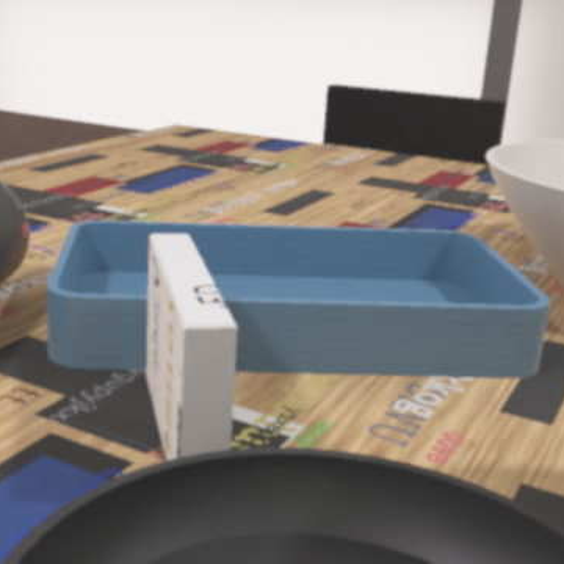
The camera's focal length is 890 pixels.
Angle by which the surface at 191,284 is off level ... 0°
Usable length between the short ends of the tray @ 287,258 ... 17.6 cm
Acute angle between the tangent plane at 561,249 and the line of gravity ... 38°
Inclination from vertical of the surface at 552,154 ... 27°
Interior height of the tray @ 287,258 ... 2.3 cm
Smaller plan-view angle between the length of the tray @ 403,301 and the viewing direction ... 82°
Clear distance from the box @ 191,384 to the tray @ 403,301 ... 0.5 cm
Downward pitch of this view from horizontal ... 19°
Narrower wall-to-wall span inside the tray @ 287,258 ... 9.5 cm
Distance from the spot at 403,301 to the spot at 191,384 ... 18.6 cm
